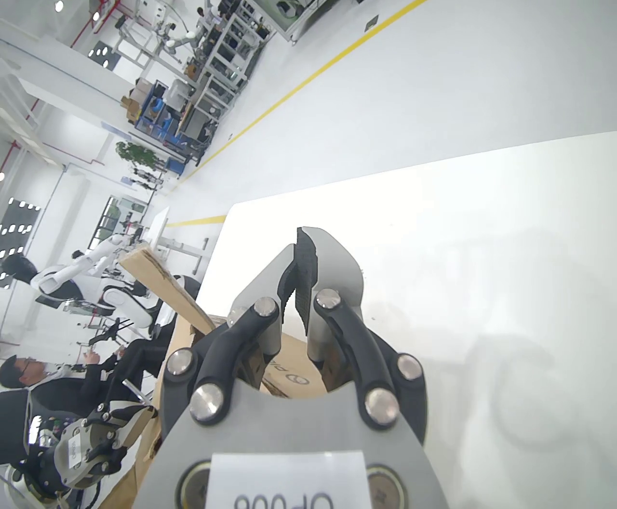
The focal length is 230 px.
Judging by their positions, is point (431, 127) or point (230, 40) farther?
point (230, 40)

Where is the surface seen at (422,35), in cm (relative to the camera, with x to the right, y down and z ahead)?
(74.4, -124.6, 120.6)

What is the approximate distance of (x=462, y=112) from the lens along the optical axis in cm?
90.8

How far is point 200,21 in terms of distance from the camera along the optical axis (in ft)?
13.008

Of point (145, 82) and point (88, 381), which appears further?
point (145, 82)

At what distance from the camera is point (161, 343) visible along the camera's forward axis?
1861mm

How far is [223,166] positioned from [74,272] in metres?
2.325

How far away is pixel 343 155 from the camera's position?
4.682ft

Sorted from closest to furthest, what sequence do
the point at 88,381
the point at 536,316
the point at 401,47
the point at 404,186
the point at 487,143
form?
the point at 536,316
the point at 404,186
the point at 487,143
the point at 401,47
the point at 88,381

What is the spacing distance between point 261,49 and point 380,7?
3.661 metres

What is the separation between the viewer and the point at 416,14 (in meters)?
1.297

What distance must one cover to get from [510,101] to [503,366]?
3.597 feet

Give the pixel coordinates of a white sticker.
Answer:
(290,481)

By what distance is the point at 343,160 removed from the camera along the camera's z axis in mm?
1406

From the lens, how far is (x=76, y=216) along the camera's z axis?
590.6 centimetres

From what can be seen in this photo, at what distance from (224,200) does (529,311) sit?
2982 mm

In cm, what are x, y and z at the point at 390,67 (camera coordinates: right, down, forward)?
(58.7, -112.8, 133.5)

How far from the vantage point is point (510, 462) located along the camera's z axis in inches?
5.95
